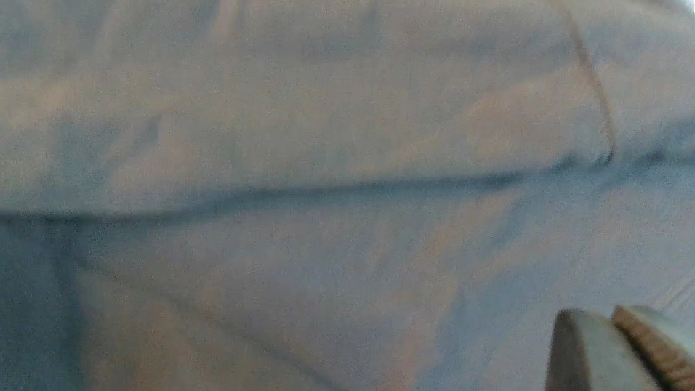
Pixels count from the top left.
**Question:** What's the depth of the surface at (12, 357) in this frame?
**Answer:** 227 millimetres.

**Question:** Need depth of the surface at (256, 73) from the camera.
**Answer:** 230 millimetres.

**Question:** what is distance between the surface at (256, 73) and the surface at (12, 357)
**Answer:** 126 millimetres.

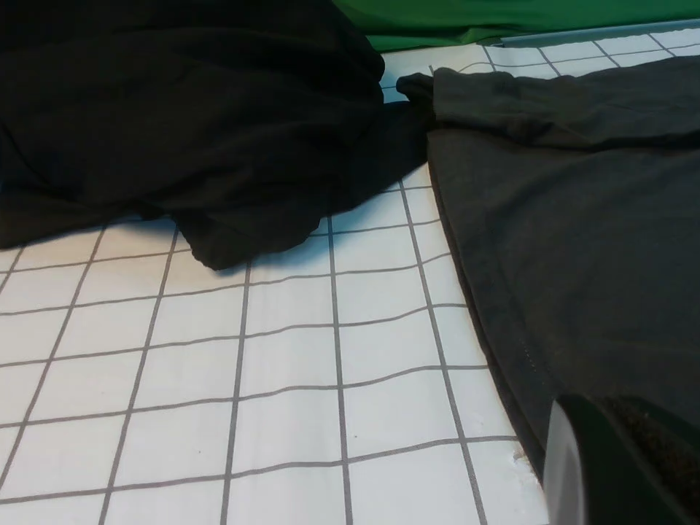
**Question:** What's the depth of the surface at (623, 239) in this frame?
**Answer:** 352 millimetres.

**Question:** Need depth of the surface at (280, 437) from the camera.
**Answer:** 277 millimetres.

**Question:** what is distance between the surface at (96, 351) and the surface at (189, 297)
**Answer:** 54 millimetres.

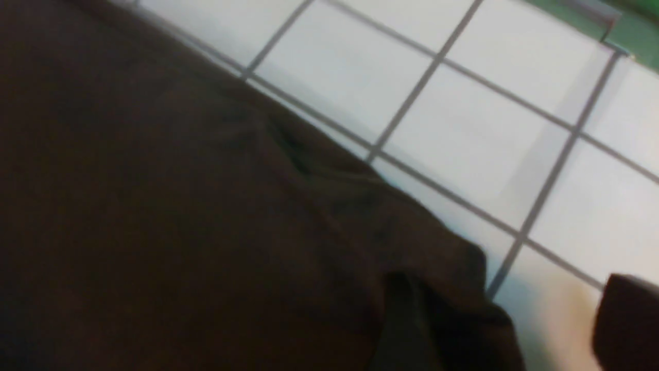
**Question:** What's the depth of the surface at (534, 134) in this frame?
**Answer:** 138 millimetres.

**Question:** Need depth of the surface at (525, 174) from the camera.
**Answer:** 135 millimetres.

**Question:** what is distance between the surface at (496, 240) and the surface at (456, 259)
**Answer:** 13 millimetres.

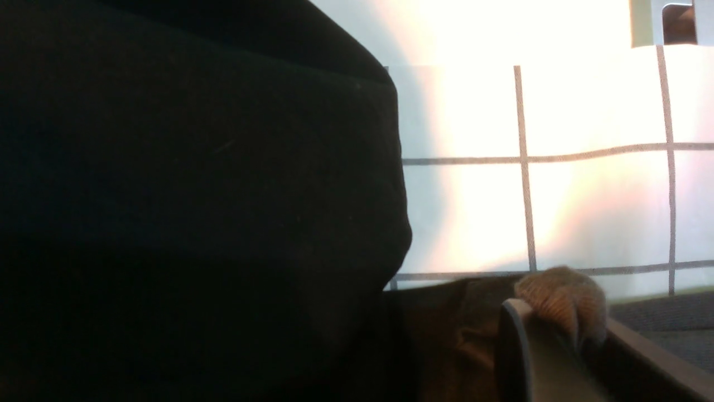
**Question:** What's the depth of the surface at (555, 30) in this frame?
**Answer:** 181 millimetres.

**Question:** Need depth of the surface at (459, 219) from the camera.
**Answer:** 170 millimetres.

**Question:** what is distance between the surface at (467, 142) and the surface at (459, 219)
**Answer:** 27 millimetres.

